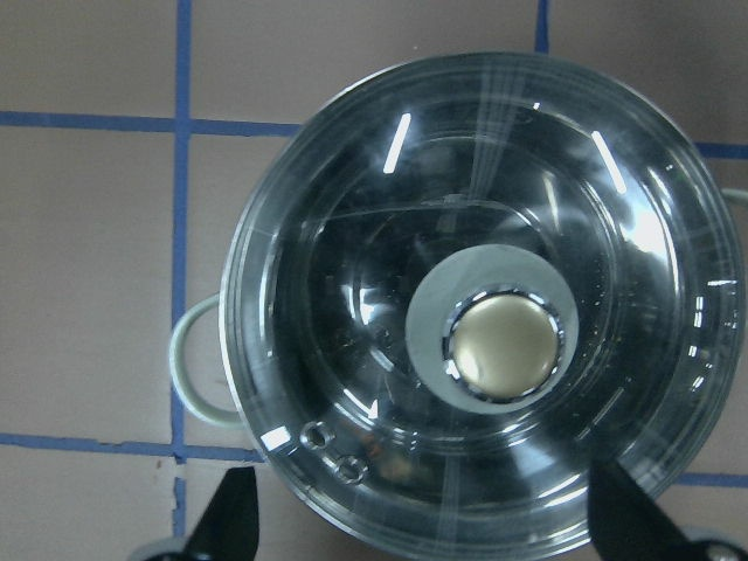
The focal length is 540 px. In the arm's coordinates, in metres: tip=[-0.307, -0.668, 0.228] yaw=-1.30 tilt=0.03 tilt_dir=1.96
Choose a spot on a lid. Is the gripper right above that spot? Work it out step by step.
Lid: at (482, 298)
Where the gripper would land: (403, 327)
Offset right in the picture ≈ 0.025 m
Offset up in the picture ≈ 0.048 m
Picture right, in the arm's axes = (cos(yaw), sin(yaw)) = (cos(-1.30), sin(-1.30)) = (0.267, -0.964)
Picture up, in the arm's axes = (-sin(yaw), cos(yaw)) = (0.964, 0.267)
Move = offset right × picture right + offset up × picture up = 0.025 × (0.267, -0.964) + 0.048 × (0.964, 0.267) = (0.053, -0.011) m
Goal = tip + move = (-0.307, -0.668) + (0.053, -0.011) = (-0.254, -0.679) m
Length of the move = √(0.053² + (-0.011)²) = 0.054 m
Lined up (within 0.02 m)? 0.054 ≥ 0.02, so no
